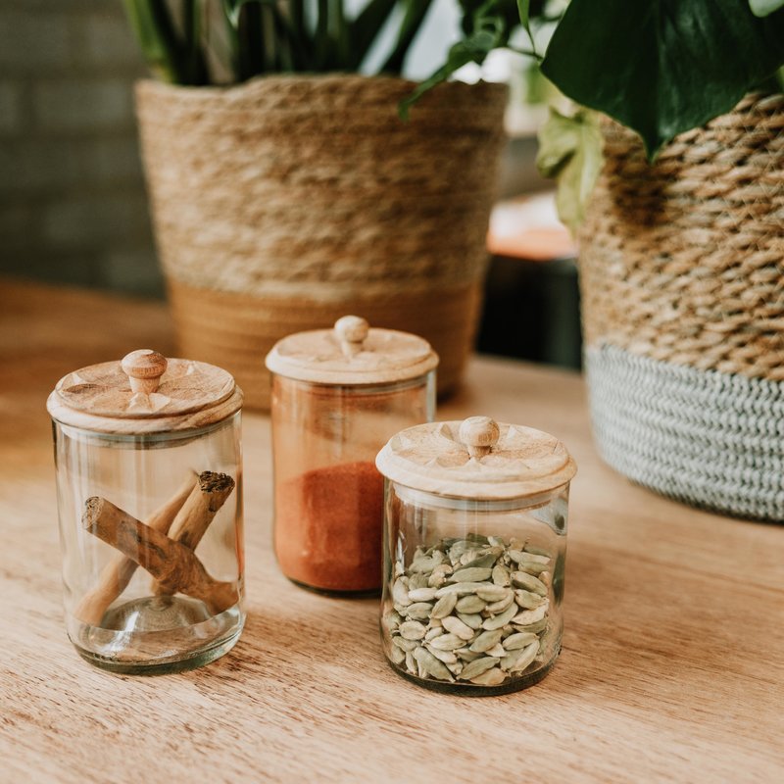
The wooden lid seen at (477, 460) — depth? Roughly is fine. The photo places the wooden lid seen at (477, 460) at a depth of 63 cm.
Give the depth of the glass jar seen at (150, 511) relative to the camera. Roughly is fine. From where the picture was taken, the glass jar seen at (150, 511) is about 66 cm away.
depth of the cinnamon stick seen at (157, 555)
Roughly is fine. The camera is separated from the cinnamon stick seen at (157, 555) by 65 cm.
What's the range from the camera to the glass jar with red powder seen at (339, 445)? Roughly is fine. Relative to the camera, the glass jar with red powder seen at (339, 445) sits at a depth of 72 cm.
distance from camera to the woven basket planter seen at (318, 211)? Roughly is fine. The range from the camera to the woven basket planter seen at (318, 211) is 91 cm.
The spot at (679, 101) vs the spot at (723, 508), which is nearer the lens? When the spot at (679, 101) and the spot at (723, 508) are compared by distance to the camera, the closer is the spot at (679, 101).
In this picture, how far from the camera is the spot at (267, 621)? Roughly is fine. The spot at (267, 621) sits 71 cm from the camera.
